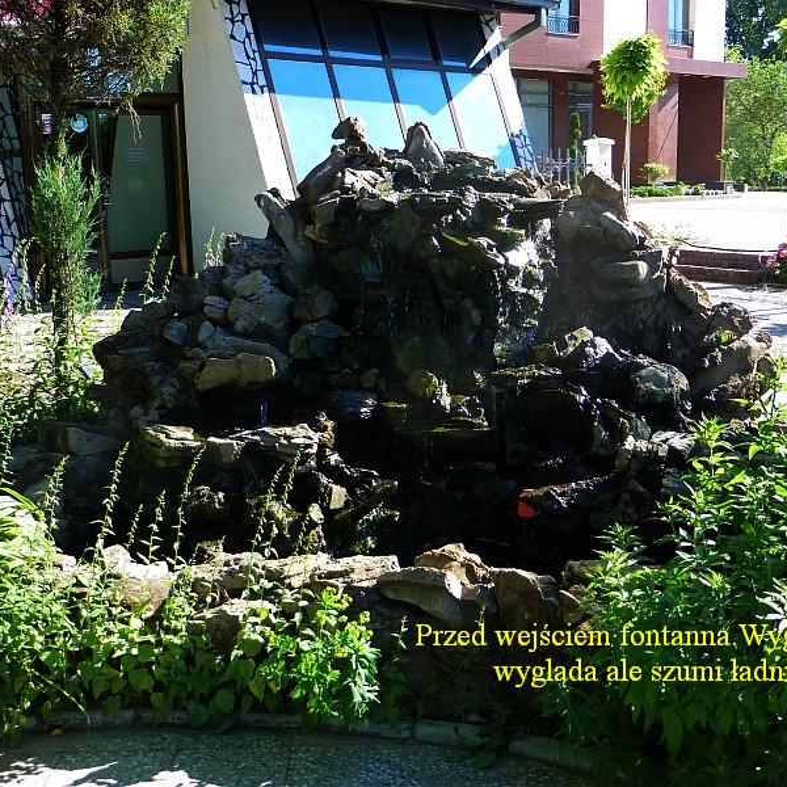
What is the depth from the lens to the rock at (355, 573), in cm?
345.0
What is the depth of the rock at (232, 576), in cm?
342.0
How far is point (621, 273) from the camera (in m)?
5.183
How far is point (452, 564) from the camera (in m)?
3.386
